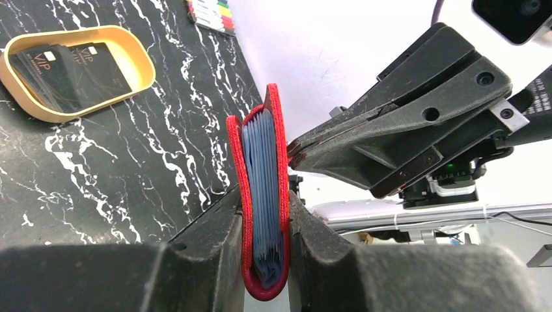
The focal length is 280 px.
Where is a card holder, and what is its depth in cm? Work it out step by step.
Position in the image: (258, 136)
Edges: (241, 195), (288, 190)
Apparent size = √((288 - 241)² + (195 - 190)²) = 47 px
Real size ≈ 1.8 cm
Depth = focal length · real size / apparent size = 280 · 1.8 / 47 = 10.7 cm
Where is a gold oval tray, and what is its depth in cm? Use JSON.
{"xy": [131, 56], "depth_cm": 46.0}
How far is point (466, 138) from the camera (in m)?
0.176
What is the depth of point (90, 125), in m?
0.401
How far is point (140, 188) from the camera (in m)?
0.445
